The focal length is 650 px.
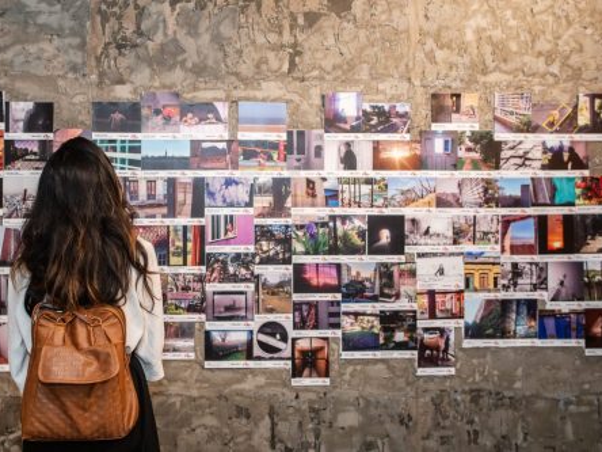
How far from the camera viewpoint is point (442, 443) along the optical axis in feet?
10.3

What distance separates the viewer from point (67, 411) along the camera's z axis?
181cm

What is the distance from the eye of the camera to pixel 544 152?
322cm

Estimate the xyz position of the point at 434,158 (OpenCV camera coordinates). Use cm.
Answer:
(62, -32, 314)

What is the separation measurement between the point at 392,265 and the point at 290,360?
2.15 feet

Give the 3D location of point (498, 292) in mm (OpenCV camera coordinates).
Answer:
(925, 314, 3187)

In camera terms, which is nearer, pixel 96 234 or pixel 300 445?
pixel 96 234

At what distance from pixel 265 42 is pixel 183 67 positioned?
1.31 feet

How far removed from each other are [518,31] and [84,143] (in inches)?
87.6

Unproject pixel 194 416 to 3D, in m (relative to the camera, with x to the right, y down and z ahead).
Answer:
(-0.49, 0.88, 2.97)

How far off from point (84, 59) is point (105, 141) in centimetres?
40

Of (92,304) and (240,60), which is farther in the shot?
(240,60)

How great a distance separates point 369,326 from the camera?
310 cm

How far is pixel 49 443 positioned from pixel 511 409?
2195mm

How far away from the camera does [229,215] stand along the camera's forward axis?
3005 mm

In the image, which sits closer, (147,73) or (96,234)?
(96,234)

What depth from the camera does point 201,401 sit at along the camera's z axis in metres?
2.98

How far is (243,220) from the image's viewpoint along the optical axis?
3014 millimetres

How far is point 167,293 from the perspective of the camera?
9.73 feet

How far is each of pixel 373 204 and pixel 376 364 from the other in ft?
2.46

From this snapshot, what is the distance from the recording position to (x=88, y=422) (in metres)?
1.81
